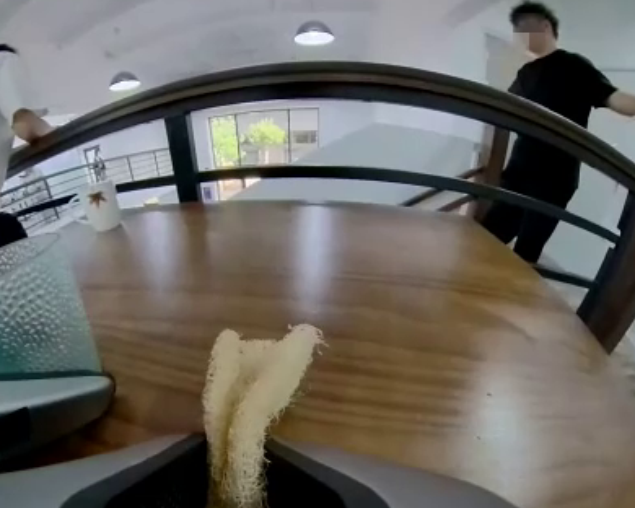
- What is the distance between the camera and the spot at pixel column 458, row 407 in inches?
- 5.4 inches
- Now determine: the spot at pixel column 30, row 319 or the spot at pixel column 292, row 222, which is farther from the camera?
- The spot at pixel column 292, row 222
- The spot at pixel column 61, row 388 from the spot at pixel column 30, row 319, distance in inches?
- 1.4 inches
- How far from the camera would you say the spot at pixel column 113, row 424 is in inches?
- 3.4 inches
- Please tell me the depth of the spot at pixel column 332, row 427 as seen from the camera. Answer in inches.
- 4.6 inches
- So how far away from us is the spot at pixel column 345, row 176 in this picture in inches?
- 24.1 inches
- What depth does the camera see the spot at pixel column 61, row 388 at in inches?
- 2.3 inches
